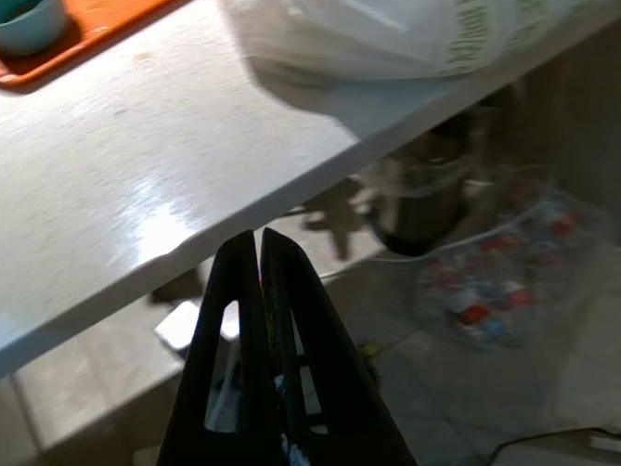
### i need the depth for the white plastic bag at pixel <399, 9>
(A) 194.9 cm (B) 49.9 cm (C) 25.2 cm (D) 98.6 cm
B

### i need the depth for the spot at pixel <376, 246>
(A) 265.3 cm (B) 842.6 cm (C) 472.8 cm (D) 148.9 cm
D

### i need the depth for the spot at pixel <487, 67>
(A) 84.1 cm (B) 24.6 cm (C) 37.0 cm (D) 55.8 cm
D

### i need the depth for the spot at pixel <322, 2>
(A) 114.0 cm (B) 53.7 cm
B

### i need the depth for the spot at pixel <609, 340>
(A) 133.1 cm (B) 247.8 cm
A

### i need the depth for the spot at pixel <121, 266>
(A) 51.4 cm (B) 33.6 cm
A

